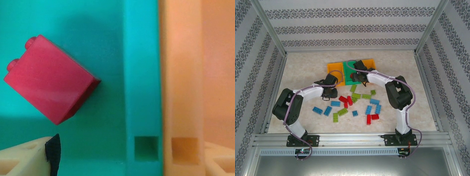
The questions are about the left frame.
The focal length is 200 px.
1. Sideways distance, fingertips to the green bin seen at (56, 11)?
4.1 centimetres to the left
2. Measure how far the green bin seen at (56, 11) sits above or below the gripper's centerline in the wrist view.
5.2 centimetres up
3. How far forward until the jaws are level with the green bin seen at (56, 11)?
7.2 centimetres
